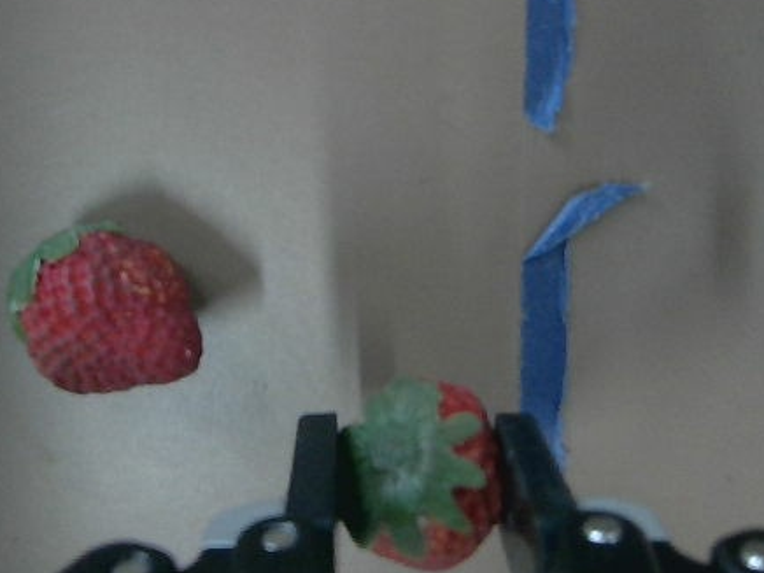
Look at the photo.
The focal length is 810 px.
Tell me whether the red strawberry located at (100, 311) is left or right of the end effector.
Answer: Left.
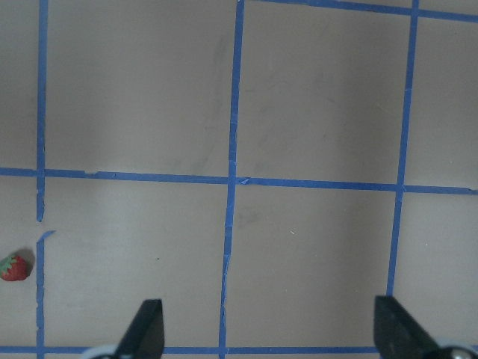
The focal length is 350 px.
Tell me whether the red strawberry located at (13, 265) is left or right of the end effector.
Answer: Left.
